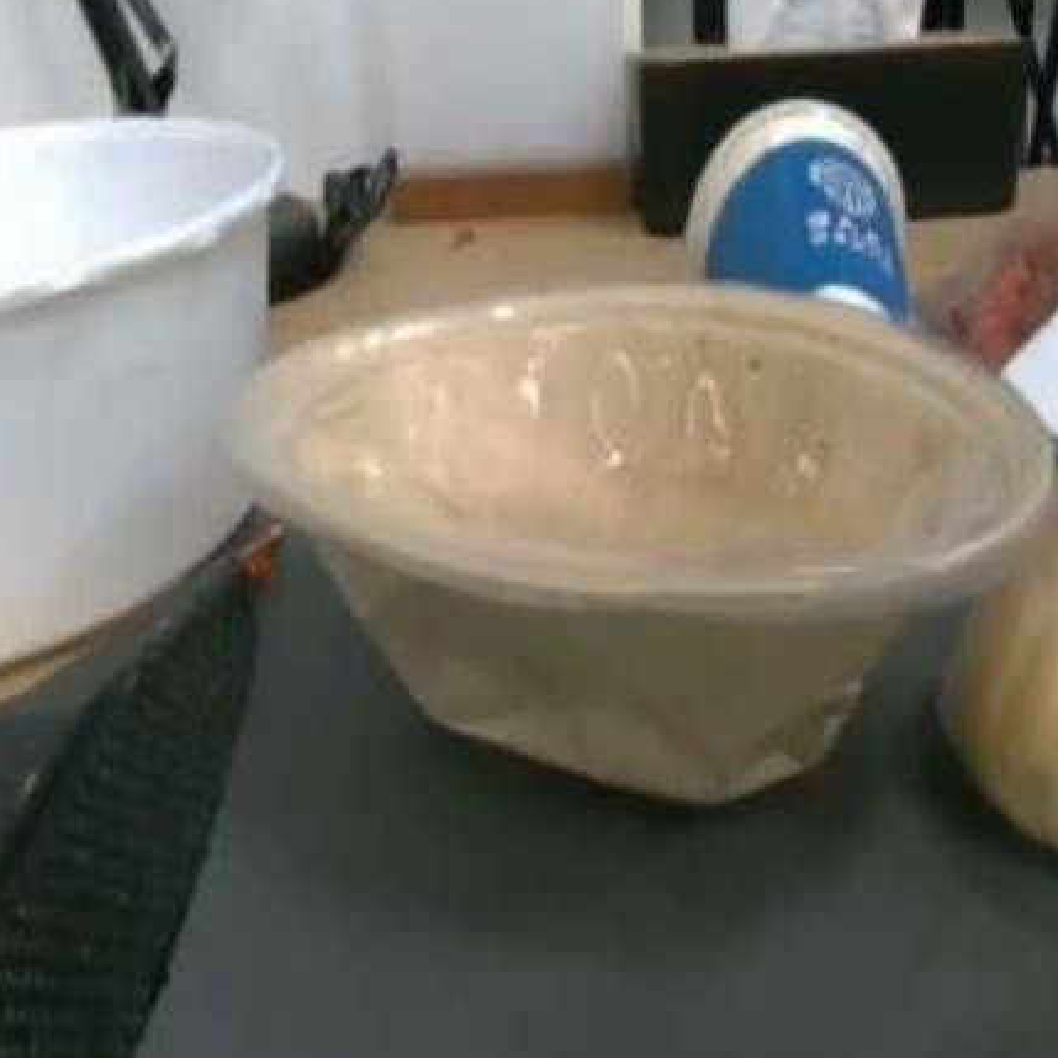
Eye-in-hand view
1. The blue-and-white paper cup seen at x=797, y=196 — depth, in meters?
0.425 meters
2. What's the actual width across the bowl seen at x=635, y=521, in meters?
0.122 meters
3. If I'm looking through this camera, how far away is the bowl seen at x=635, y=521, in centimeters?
34.0 centimeters
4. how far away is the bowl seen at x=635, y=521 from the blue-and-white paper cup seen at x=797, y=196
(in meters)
0.132 meters
